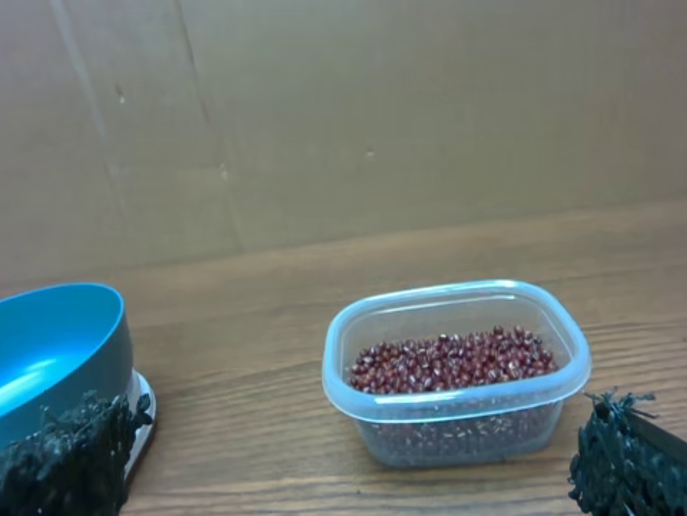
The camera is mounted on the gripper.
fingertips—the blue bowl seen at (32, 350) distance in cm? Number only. 38.6
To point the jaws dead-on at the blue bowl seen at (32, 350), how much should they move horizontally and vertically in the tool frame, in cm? 26.7 left; 15.3 down
